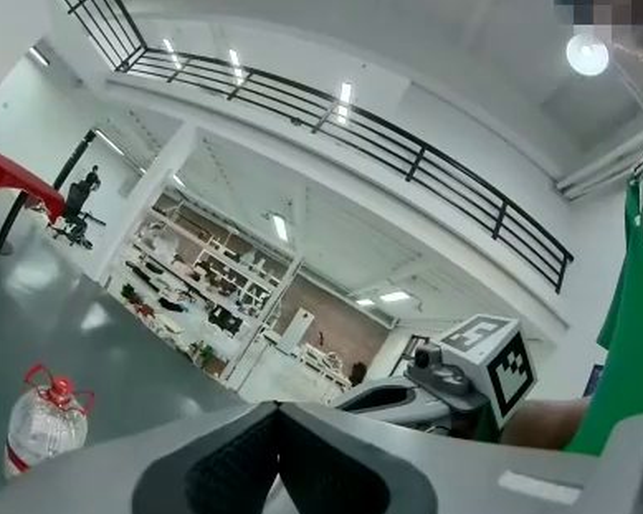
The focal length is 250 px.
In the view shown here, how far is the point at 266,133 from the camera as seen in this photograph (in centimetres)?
274.7

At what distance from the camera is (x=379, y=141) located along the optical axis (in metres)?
3.073

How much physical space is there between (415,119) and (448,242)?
6.380ft

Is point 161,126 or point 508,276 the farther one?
point 161,126

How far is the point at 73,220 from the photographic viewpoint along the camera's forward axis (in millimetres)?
3434

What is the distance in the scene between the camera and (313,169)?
2.673 metres

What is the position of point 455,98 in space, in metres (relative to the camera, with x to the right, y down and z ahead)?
(2.071, -2.395, 3.344)

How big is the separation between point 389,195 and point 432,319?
462.6 centimetres

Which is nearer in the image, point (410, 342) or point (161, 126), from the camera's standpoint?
point (161, 126)

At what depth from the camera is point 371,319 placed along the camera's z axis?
23.567 ft

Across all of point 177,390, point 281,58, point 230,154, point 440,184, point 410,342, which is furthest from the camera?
point 410,342

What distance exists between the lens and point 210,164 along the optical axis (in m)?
4.433

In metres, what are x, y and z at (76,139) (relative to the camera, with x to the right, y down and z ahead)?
(-5.112, -2.755, 3.612)

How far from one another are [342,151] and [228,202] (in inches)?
159.40

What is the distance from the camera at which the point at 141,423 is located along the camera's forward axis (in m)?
1.029

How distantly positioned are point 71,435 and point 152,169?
10.093ft

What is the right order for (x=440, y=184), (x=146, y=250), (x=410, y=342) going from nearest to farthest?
(x=146, y=250), (x=440, y=184), (x=410, y=342)

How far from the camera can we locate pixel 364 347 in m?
7.035

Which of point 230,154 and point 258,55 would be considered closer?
point 230,154

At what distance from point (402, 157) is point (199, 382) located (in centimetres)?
341.9

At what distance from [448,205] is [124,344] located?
12.388 feet

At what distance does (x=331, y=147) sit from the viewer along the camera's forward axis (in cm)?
263.8

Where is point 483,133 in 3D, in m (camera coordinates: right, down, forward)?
(2.507, -1.904, 3.418)
